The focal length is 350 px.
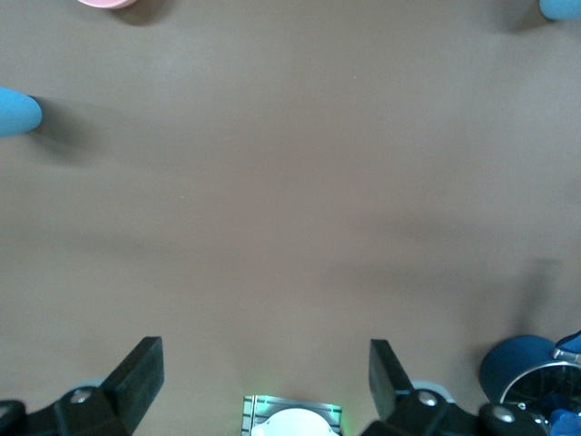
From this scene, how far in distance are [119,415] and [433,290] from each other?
59.6cm

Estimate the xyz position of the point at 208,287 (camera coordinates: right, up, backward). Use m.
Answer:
(-0.154, -0.124, -0.640)

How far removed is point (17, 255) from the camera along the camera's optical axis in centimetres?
63.8

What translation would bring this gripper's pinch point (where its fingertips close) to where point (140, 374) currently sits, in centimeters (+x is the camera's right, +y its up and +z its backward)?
(-4.5, 0.3, 3.7)

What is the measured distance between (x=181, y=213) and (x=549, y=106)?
0.61 meters

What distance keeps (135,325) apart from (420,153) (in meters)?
0.60

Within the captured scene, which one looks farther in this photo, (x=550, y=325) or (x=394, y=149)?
(x=550, y=325)

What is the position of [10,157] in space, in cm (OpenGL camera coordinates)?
(-47.6, 10.4, -58.7)

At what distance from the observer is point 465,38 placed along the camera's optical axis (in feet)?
1.66

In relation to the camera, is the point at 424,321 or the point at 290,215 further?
the point at 424,321

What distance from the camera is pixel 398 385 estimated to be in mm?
114

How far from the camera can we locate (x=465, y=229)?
0.59 m

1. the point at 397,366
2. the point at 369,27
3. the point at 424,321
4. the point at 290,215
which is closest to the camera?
the point at 397,366

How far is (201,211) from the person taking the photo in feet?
1.97

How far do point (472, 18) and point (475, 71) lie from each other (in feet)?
0.23

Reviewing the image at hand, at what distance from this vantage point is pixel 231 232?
60.7 centimetres

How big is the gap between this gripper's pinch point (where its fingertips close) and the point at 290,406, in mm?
626

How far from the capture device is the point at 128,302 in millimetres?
656

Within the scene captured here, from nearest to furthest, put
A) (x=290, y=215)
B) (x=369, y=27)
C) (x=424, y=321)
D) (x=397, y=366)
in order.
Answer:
(x=397, y=366) < (x=369, y=27) < (x=290, y=215) < (x=424, y=321)

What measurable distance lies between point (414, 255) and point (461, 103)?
0.26 metres

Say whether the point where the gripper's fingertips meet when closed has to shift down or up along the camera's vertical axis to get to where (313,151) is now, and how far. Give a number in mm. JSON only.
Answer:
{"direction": "up", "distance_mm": 168}

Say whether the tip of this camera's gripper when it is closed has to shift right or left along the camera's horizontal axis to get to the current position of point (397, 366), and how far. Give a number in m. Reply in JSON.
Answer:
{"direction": "right", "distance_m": 0.048}

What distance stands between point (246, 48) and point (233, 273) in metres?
0.37

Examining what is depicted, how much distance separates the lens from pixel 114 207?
0.60 m

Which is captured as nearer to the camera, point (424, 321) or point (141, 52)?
point (141, 52)

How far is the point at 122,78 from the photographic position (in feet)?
1.78

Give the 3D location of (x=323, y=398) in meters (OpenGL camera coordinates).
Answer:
(0.062, -0.358, -0.699)
